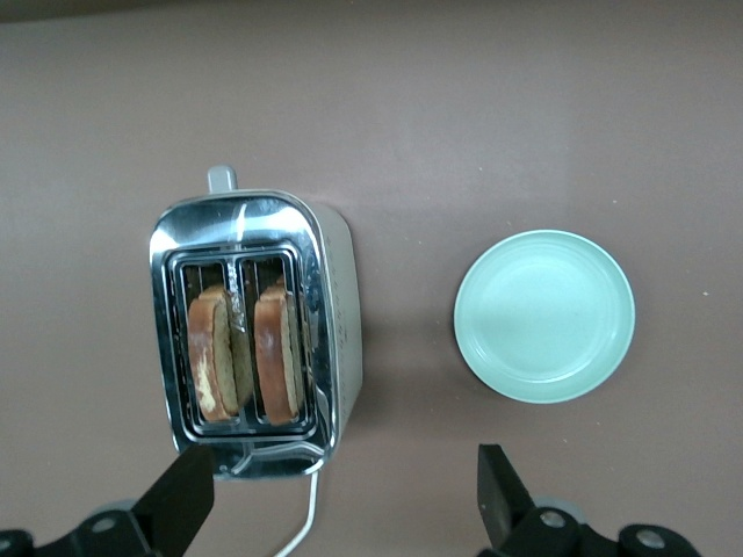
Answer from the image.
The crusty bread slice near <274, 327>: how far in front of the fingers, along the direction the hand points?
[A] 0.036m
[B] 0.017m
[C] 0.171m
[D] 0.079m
[C] 0.171m
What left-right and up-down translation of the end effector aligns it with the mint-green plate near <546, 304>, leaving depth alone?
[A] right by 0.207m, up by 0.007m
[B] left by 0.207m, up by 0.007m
[A] right by 0.207m, up by 0.007m
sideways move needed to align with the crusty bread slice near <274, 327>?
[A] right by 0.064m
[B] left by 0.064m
[B] left by 0.064m
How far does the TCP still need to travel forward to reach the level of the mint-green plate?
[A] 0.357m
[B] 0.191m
[A] 0.357m
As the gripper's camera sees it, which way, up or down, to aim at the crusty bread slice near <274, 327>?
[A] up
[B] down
[A] up
